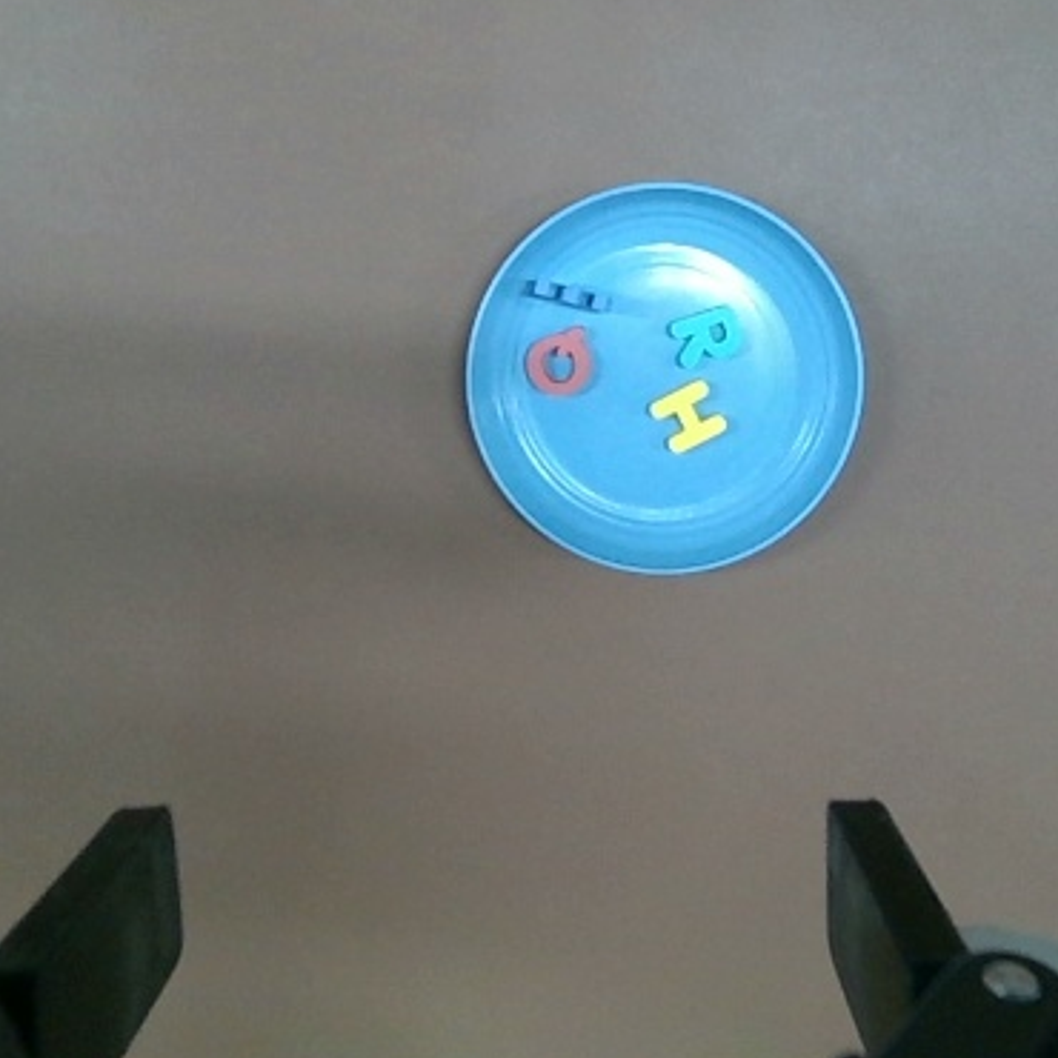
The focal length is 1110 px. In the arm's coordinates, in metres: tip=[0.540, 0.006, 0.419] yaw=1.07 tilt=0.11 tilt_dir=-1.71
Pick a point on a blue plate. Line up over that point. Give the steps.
Blue plate: pixel (664, 370)
Spot straight below the gripper: (630, 408)
Gap right in the image ≈ 0.018 m
Gap up in the image ≈ 0.020 m
Image right, in the arm's axes = (cos(yaw), sin(yaw)) = (cos(1.07), sin(1.07)) = (0.480, 0.877)
Image up, in the arm's axes = (-sin(yaw), cos(yaw)) = (-0.877, 0.480)
Move = gap right × image right + gap up × image up = 0.018 × (0.480, 0.877) + 0.020 × (-0.877, 0.480) = (-0.009, 0.025) m
Goal = tip + move = (0.540, 0.006) + (-0.009, 0.025) = (0.531, 0.031) m
Distance to move = √((-0.009)² + 0.025²) = 0.027 m
Lined up to begin with (within 0.02 m)? 0.027 ≥ 0.02, so no
